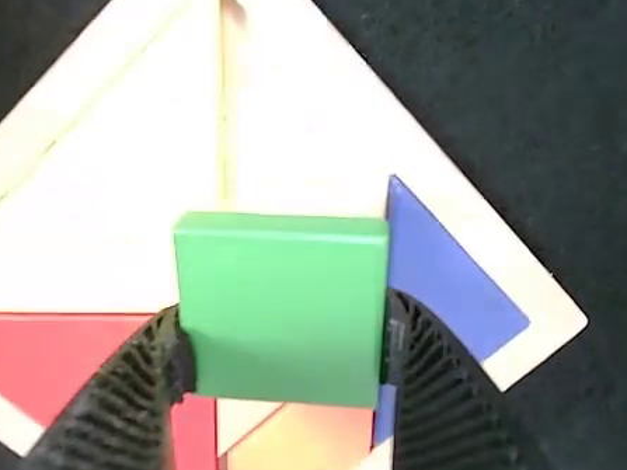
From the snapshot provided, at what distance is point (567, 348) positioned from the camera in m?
0.163

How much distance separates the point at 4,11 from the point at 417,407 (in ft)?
0.365

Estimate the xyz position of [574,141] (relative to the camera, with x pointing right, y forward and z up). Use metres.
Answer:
(0.060, 0.145, 0.021)

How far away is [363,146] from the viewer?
0.142m

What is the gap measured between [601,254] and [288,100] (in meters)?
0.084

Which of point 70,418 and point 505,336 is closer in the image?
point 70,418

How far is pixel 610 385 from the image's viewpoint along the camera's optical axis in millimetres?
167

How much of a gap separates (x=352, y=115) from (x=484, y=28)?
3.3 centimetres

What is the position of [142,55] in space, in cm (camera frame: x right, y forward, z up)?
(-3.6, 13.3, 3.7)

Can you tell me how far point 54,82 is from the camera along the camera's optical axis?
134mm

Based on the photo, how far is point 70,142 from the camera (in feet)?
0.453

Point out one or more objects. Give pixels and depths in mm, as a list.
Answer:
- pale yellow triangle (90,215): 143 mm
- blue parallelogram (453,279): 152 mm
- square wooden tray (427,176): 145 mm
- red triangle (34,357): 154 mm

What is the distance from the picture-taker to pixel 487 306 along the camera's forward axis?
15.4 cm

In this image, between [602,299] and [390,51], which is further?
[602,299]

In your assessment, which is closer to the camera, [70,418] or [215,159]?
[70,418]

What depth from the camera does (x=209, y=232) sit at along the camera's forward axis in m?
0.115

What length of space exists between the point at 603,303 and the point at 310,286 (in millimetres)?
85

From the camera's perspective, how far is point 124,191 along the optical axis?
0.142 metres
